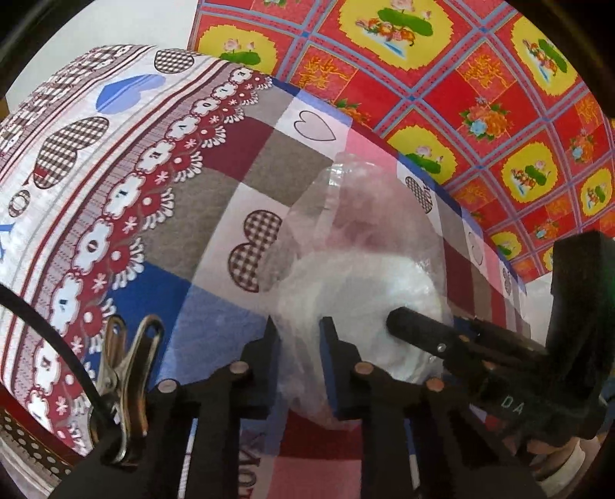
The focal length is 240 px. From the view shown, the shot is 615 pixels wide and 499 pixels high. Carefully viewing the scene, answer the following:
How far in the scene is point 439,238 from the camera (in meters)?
0.24

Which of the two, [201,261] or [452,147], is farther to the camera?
[452,147]

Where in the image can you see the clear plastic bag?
[358,246]

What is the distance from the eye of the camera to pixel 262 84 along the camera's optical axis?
0.21 meters

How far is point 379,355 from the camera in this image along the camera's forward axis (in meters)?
0.13

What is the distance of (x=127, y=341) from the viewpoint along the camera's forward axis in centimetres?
9.5

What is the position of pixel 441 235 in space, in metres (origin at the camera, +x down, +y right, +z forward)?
(-0.032, 0.174, 0.247)

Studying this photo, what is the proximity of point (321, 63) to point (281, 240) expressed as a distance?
231 mm

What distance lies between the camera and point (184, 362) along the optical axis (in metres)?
0.10

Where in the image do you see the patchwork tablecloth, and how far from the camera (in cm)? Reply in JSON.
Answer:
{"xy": [162, 215], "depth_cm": 12.6}

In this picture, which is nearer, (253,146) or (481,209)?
(253,146)

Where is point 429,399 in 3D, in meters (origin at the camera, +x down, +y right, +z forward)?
(0.043, 0.042, 0.057)

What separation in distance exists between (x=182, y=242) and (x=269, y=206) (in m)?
0.06

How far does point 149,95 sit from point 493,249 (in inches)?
22.01

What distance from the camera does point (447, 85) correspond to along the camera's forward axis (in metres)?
0.17

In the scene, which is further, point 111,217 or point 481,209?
point 481,209

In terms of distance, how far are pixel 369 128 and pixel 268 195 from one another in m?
0.21

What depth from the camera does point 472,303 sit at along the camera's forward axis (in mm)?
235

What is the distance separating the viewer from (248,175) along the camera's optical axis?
16.2 cm
